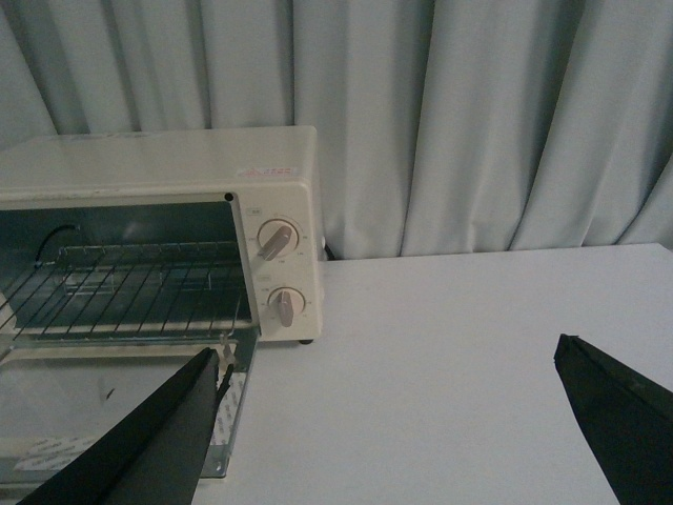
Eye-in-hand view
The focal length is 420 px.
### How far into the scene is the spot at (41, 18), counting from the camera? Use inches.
It's roughly 18.1 in from the lens.

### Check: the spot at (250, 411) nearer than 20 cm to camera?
No.

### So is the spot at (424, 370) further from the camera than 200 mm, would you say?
Yes.

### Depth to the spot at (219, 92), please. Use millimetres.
It's roughly 495 mm from the lens.

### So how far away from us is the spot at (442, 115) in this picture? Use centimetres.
I'd estimate 48.8 cm.

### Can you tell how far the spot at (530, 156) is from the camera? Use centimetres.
That's 54.1 cm.

